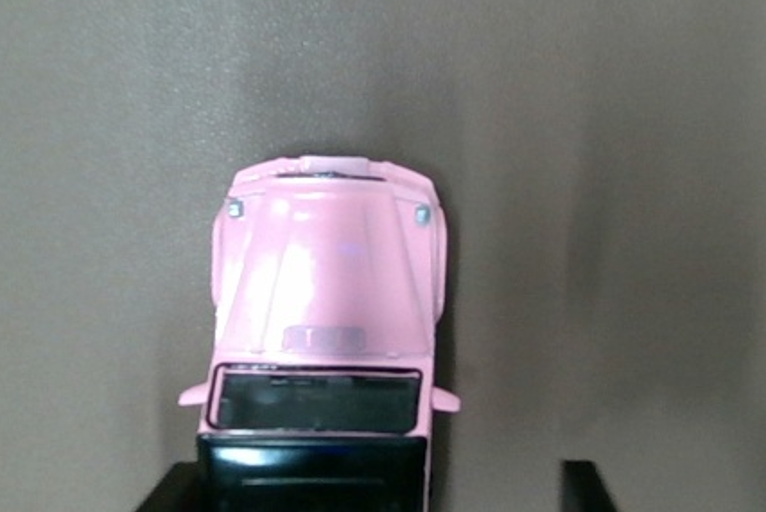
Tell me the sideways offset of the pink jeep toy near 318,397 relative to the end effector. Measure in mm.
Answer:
11 left
